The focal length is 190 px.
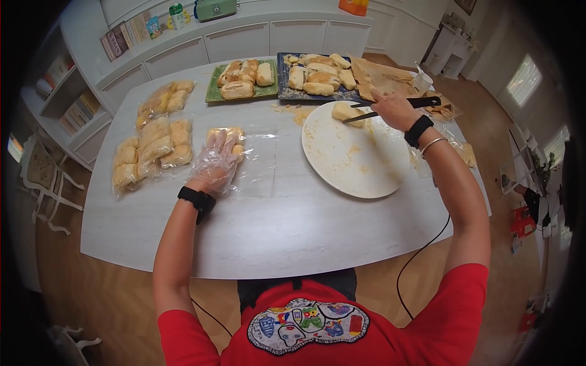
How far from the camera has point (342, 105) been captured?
486mm

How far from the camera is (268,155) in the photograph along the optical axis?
0.455 metres

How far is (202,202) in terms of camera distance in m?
0.328

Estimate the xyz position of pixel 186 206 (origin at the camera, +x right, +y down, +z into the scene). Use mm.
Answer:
(-192, 40, 294)

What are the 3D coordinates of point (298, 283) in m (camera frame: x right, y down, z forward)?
(0.013, 0.260, 0.441)

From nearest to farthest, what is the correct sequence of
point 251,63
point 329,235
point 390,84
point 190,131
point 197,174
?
point 197,174 → point 329,235 → point 190,131 → point 251,63 → point 390,84

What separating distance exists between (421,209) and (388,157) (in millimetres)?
173

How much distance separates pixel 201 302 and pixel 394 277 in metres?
1.189

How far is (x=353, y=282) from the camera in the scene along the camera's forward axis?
0.563 metres

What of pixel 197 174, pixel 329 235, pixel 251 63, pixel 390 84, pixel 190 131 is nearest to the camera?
pixel 197 174

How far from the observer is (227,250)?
364 millimetres

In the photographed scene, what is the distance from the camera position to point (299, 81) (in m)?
0.524

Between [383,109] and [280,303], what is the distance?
46.5 centimetres

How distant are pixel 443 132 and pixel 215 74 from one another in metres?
0.845

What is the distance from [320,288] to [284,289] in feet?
0.349

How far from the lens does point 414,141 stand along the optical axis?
0.265 m

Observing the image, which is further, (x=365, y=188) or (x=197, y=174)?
(x=365, y=188)

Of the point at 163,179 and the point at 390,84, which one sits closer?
the point at 163,179

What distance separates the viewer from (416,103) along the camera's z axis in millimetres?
287

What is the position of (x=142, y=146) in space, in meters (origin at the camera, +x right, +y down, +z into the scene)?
(-0.405, -0.103, 0.374)

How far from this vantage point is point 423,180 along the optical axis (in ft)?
1.495

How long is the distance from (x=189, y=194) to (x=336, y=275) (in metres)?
0.506

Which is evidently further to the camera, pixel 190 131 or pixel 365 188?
pixel 190 131
